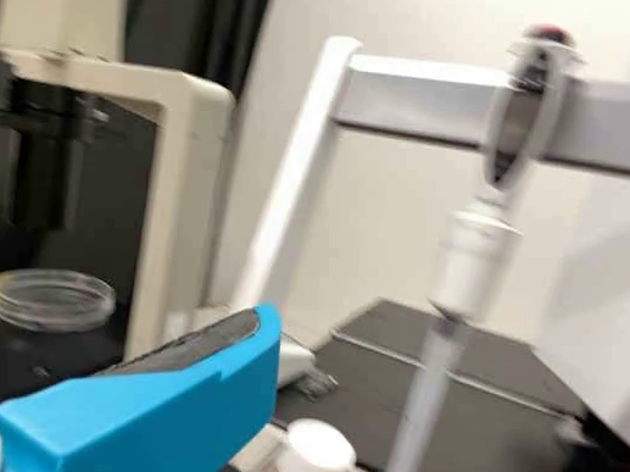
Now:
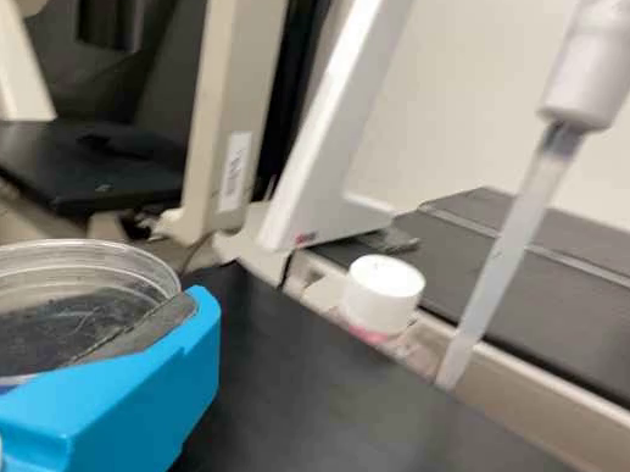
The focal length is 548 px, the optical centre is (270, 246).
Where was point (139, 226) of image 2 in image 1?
hidden
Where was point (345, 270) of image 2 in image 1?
[283, 431]
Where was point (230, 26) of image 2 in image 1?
[168, 233]
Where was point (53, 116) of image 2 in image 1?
out of view
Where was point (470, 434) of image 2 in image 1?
out of view
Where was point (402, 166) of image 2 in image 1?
[308, 274]
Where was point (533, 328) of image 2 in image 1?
[444, 468]
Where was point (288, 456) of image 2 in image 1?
out of view
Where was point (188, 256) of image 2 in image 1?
hidden
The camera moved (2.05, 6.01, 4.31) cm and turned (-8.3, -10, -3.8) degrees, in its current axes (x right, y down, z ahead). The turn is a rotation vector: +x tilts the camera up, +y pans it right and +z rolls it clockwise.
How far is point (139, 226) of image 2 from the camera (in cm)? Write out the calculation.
Same point in image 1: hidden, so can't triangulate
Estimated depth ≈ 41.1 cm
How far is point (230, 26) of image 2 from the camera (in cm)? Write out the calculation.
Same point in image 1: (168, 233)
Lens distortion: small
Corrected for the turn = (168, 233) rotated by (8.3, 10, 3.8) degrees = (268, 150)
Disparity in y = 150 − 26 = 124 px
Pixels from centre = 150 − 246 = -96 px
Depth = (focal length × move down − pixels from centre × move ahead) / disparity = (548 × 6.01 − (-96) × 4.31) / 124 = (3293.48 − (-413.76)) / 124 = 3707.24 / 124 = 29.9 cm
